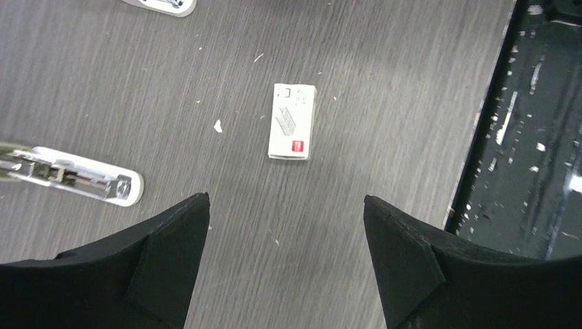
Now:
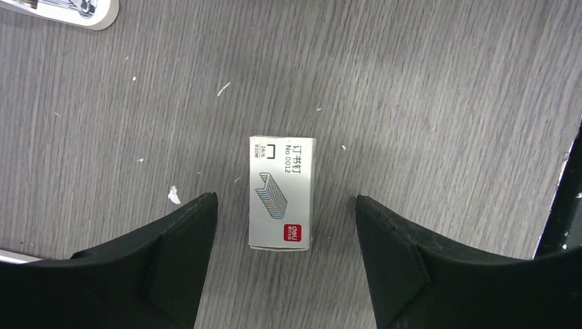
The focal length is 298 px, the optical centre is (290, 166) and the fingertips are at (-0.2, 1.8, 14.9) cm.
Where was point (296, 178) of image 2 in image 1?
[302, 110]
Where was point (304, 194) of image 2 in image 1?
[307, 120]
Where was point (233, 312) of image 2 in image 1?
[251, 210]
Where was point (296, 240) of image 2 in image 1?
[300, 151]
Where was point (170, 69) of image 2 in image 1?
[225, 43]
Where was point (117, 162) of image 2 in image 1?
[181, 103]
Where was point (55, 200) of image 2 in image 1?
[135, 127]
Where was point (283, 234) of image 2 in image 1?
[291, 147]
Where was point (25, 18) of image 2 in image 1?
[134, 8]
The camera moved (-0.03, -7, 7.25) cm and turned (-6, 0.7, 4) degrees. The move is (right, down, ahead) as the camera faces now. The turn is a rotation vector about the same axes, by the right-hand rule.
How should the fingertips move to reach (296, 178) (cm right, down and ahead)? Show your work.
Match in image 1: (302, 110)
Lens distortion: small
With the camera's turn undone = (302, 110) rotated by (6, -0.7, -4) degrees = (293, 76)
Shift in y = 76 - 178 = -102 px
Pixels from centre = 76 - 166 = -90 px
Depth = (focal length * move down - pixels from centre * move ahead) / shift = (298 * (-7) - (-90) * 7.25) / (-102) = (-2086 - (-652.5)) / (-102) = -1433.5 / (-102) = 14.1 cm
Right of the camera = (x - centre x) * depth / focal length = (296 - 290) * 14.1 / 298 = 0.3 cm
Down from the camera = (y - centre y) * depth / focal length = (178 - 166) * 14.1 / 298 = 0.6 cm
Offset = (right, down, depth) - fingertips = (0.3, 0.6, 14.1) - (-0.2, 1.8, 14.9) = (0.5, -1.2, -0.8) cm
Between the fingers? maybe
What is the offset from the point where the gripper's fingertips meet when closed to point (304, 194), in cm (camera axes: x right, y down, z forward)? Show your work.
Match in image 1: (307, 120)
Lens distortion: small
With the camera's turn undone = (307, 120) rotated by (6, -0.7, -4) degrees = (299, 86)
Shift in y = 86 - 194 = -108 px
Pixels from centre = 86 - 166 = -80 px
Depth = (focal length * move down - pixels from centre * move ahead) / shift = (298 * (-7) - (-80) * 7.25) / (-108) = (-2086 - (-580)) / (-108) = -1506 / (-108) = 13.9 cm
Right of the camera = (x - centre x) * depth / focal length = (304 - 290) * 13.9 / 298 = 0.7 cm
Down from the camera = (y - centre y) * depth / focal length = (194 - 166) * 13.9 / 298 = 1.3 cm
Offset = (right, down, depth) - fingertips = (0.7, 1.3, 13.9) - (-0.2, 1.8, 14.9) = (0.9, -0.5, -1.0) cm
Between the fingers? maybe
